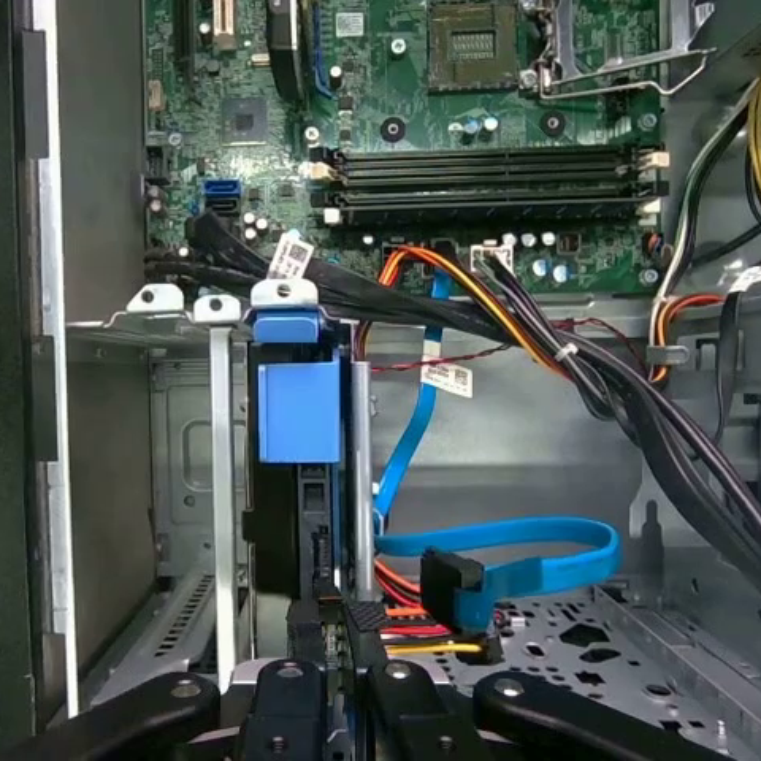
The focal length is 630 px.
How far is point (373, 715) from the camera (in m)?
0.110
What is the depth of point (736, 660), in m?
0.244
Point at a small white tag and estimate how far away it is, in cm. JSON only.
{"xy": [452, 379], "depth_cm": 26.0}
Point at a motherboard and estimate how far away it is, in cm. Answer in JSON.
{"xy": [368, 127], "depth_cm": 30.2}
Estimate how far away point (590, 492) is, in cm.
31.7
